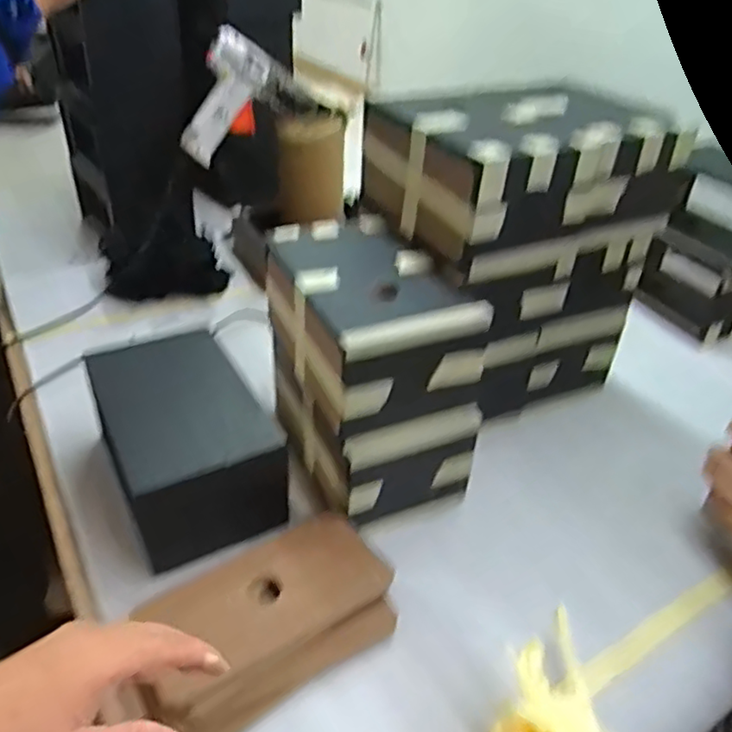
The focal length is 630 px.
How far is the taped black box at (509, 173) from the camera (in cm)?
66.3
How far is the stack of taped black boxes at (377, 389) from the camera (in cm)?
63.0
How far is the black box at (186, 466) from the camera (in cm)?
62.3
